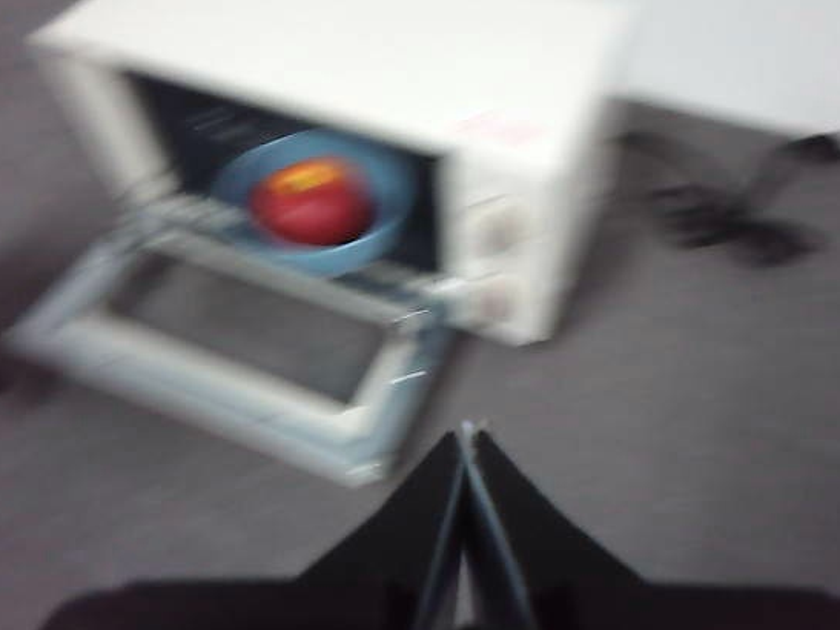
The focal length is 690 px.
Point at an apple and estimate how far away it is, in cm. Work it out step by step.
Position in the image: (310, 202)
Edge pixels: (261, 227), (365, 185)
Apparent size = sqrt((365 - 261)^2 + (227 - 185)^2) = 112 px
Physical size: about 7.5 cm
Distance from the camera = focal length * physical size / apparent size = 690 * 7.5 / 112 = 46.2 cm
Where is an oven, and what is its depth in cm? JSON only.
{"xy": [424, 88], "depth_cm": 43.9}
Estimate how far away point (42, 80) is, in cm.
76.6
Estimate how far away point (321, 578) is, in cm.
7.8
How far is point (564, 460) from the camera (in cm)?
51.3
